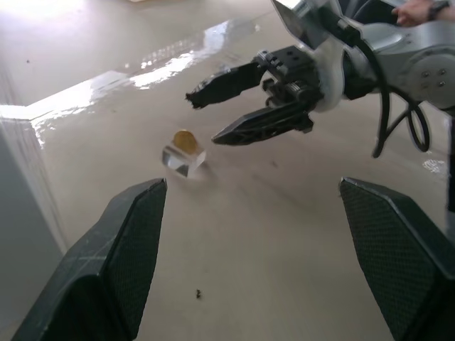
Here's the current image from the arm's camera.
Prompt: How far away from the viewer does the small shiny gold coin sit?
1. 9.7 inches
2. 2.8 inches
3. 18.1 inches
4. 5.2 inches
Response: 1. 9.7 inches

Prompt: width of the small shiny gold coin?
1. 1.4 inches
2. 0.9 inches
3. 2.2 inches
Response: 2. 0.9 inches

